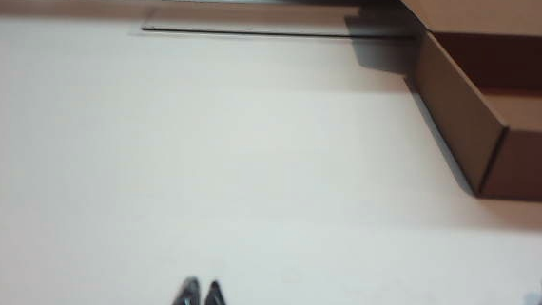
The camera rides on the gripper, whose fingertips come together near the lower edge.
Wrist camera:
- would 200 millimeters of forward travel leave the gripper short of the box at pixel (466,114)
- Yes.
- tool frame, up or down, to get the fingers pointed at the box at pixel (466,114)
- It's down.
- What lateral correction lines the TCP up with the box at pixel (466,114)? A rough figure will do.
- 183 millimeters to the right, roughly.
